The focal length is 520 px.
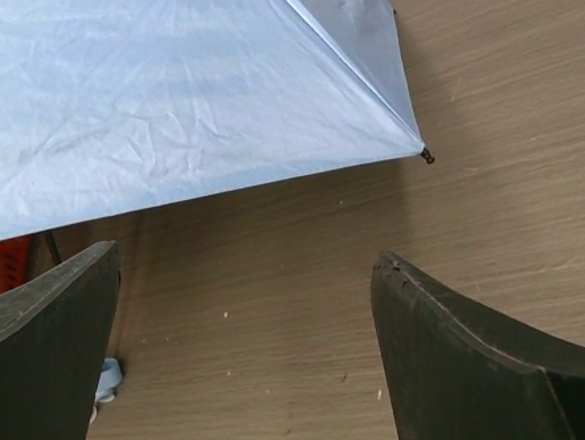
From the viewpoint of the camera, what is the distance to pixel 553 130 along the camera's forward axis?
0.48 meters

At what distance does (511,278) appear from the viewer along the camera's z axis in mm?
451

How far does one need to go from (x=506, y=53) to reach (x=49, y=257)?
0.65 metres

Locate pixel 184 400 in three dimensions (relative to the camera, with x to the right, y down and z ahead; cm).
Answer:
(-11.4, 19.0, 54.6)

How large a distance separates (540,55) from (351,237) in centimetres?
25.6

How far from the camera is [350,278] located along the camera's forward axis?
1.692ft

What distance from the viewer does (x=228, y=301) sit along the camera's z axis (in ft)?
1.87

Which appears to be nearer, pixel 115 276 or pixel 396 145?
pixel 115 276

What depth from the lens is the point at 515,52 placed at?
0.53 meters

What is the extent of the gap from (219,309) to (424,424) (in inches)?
18.80

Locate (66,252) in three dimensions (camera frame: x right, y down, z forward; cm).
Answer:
(-32.3, 4.7, 72.1)

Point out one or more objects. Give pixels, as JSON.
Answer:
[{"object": "canopy", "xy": [93, 77]}]

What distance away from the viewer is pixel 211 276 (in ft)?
1.94

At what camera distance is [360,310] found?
50.0 cm

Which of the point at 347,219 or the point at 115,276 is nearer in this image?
the point at 115,276

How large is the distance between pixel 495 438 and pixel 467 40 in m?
0.55

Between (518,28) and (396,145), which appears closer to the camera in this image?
(396,145)

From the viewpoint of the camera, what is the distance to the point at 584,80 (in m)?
0.49
